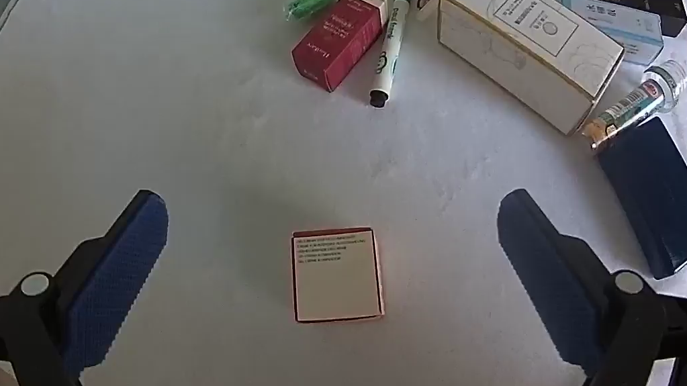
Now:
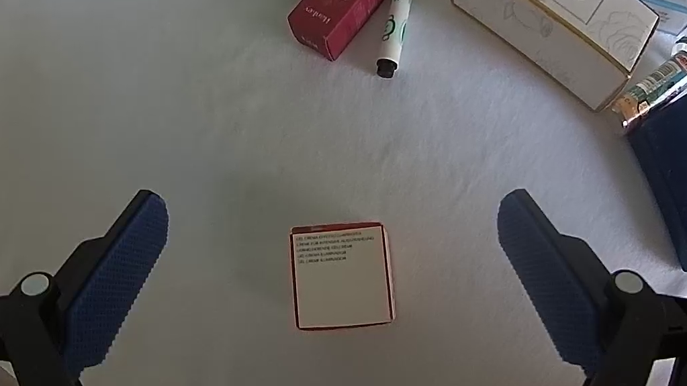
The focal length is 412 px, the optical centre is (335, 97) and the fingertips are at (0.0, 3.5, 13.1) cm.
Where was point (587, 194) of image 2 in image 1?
[560, 206]
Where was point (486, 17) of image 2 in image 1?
[467, 53]
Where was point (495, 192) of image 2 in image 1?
[477, 201]
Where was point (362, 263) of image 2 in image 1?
[354, 263]
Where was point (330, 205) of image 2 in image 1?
[327, 211]
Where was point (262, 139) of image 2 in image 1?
[265, 155]
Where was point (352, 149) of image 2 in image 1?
[347, 165]
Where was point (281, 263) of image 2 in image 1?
[280, 262]
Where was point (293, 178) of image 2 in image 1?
[298, 190]
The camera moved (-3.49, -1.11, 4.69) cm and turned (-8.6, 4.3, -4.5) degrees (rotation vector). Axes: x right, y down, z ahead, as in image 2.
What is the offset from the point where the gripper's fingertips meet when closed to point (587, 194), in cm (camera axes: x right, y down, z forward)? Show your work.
In image 1: (560, 206)
Lens distortion: too large to triangulate
Depth ~ 21.5 cm
Right of the camera ~ 15.6 cm
Down from the camera ~ 6.0 cm
From the fingertips = (right, down, depth) - fingertips = (15.6, 6.0, 21.5) - (0.0, 3.5, 13.1) = (15.6, 2.5, 8.4) cm
Is that point where the fingertips would close? no
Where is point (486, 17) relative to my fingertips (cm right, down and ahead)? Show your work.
In image 1: (467, 53)
Lens distortion: too large to triangulate
Depth ~ 25.0 cm
Right of the camera ~ 9.7 cm
Down from the camera ~ -5.1 cm
From the fingertips = (right, down, depth) - fingertips = (9.7, -5.1, 25.0) - (0.0, 3.5, 13.1) = (9.7, -8.6, 11.9) cm
Is that point where the fingertips would close? no
